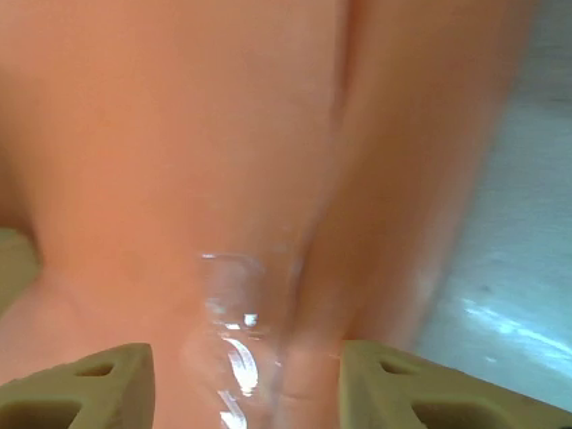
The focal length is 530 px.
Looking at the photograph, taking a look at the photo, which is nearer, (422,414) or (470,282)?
(422,414)

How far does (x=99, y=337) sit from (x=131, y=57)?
0.080 meters

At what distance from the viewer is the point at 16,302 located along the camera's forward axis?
165 mm

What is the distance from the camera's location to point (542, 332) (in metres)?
0.144

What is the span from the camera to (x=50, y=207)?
5.53 inches

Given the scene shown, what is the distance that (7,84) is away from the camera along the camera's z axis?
0.132m

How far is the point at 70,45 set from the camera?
0.117m

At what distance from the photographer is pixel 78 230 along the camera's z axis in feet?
0.450

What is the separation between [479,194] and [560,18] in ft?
0.150

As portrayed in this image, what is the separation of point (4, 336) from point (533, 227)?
0.536ft

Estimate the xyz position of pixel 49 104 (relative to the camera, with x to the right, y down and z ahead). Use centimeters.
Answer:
(-5.9, -2.7, 12.7)

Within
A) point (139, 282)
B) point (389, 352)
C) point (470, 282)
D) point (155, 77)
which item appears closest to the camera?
point (389, 352)

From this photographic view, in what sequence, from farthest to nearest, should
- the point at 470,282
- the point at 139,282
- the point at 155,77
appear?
the point at 470,282
the point at 139,282
the point at 155,77

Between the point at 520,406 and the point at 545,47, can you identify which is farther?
the point at 545,47

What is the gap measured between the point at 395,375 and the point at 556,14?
0.088m

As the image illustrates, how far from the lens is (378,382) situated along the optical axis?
0.078 m

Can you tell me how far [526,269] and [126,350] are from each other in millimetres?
102

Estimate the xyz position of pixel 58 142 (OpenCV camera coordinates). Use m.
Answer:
(-0.058, -0.018, 0.130)

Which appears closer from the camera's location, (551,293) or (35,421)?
(35,421)

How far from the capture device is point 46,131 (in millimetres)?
131

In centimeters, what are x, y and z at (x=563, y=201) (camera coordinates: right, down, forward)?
(6.5, -0.3, 13.0)

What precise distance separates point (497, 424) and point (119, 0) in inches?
3.96

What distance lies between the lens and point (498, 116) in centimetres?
13.1
